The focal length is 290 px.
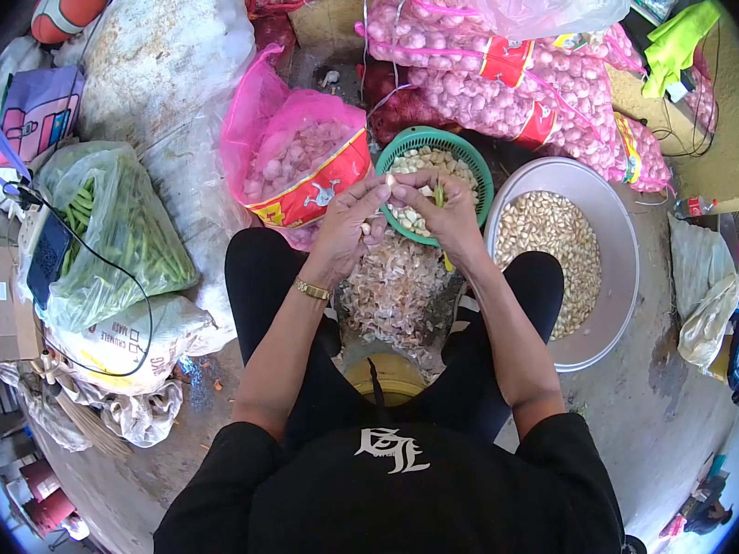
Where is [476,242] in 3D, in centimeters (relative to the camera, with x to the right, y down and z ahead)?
(12.0, -3.9, 30.3)

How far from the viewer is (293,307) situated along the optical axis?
31.8 centimetres

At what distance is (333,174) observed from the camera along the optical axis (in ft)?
1.677

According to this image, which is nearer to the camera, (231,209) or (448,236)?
(448,236)

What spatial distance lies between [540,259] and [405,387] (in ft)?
1.089

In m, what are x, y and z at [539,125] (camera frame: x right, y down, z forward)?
(0.453, -0.406, 0.586)

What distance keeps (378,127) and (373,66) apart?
190 millimetres

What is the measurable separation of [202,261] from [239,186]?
166mm

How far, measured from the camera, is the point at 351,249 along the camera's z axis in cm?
32.3

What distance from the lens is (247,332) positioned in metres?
0.394

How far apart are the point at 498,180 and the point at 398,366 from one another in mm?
621

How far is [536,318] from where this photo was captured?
37.1cm

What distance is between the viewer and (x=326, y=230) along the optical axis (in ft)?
1.045

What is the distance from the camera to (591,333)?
0.712 m

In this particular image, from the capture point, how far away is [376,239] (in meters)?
0.337

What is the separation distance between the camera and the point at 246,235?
39.3 cm

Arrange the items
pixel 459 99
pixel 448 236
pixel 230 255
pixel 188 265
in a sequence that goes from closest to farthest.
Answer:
pixel 448 236, pixel 230 255, pixel 188 265, pixel 459 99

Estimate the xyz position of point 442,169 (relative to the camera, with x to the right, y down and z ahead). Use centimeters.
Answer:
(20.5, -30.0, 74.1)

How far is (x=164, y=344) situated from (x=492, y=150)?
3.358 feet

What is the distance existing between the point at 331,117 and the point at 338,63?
48.7 cm

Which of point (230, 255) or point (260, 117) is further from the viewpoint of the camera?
point (260, 117)

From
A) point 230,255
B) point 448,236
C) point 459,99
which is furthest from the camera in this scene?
point 459,99
